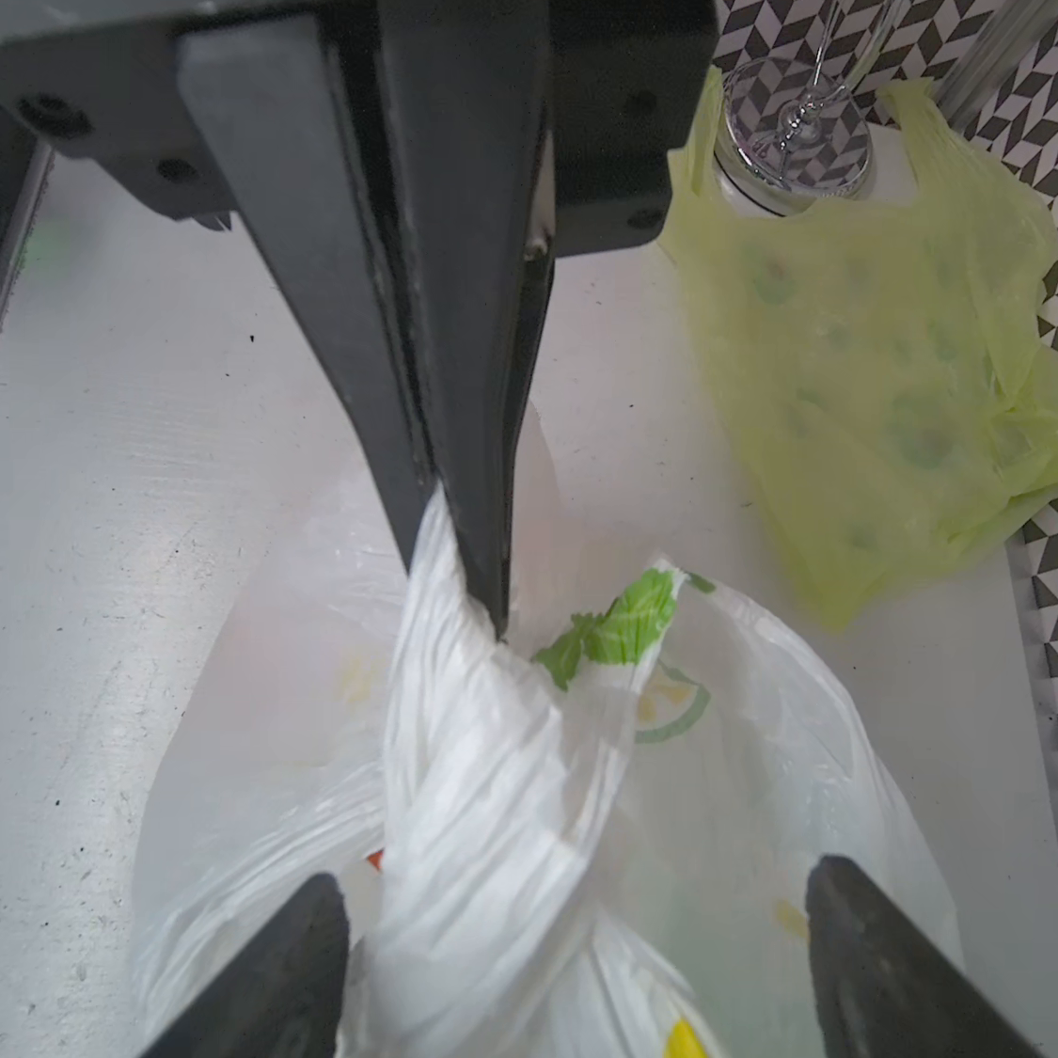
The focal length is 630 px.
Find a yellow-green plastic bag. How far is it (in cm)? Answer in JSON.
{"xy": [914, 424], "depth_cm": 47.7}
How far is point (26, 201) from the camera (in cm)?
41.1
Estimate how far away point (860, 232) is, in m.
0.532
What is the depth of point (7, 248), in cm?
40.0
